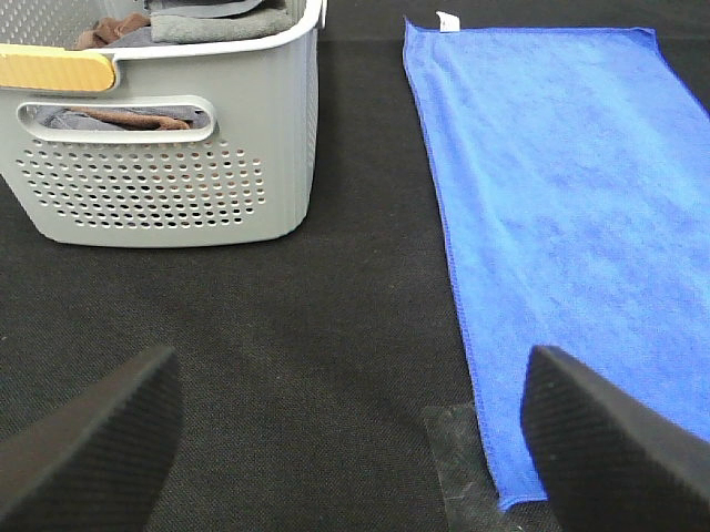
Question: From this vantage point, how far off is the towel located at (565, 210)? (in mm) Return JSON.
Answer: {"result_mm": 510}

